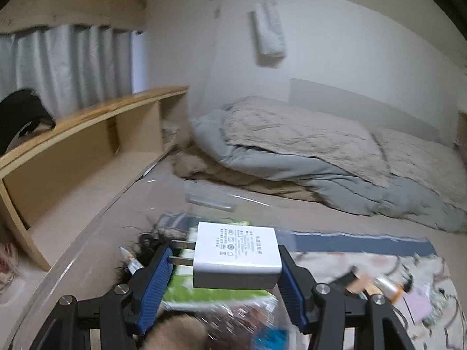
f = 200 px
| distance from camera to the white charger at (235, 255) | 0.100 metres |
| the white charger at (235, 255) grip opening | 0.045 metres |
